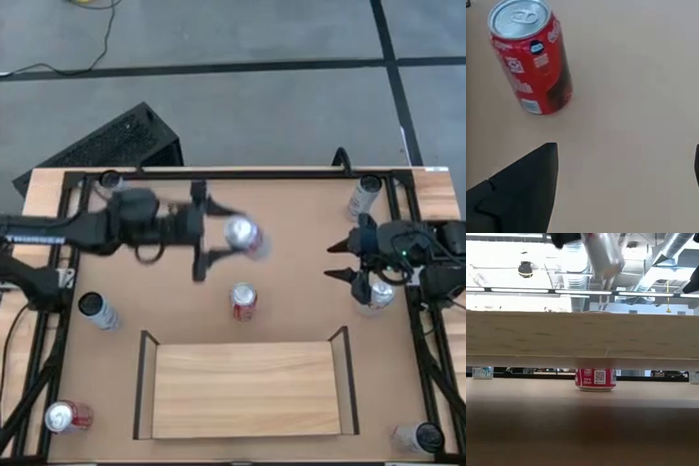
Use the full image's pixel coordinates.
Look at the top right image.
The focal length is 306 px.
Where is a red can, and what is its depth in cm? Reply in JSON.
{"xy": [531, 55], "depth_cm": 25.4}
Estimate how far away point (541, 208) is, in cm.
8.5
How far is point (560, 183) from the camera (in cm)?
29.5
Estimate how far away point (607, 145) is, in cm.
31.7
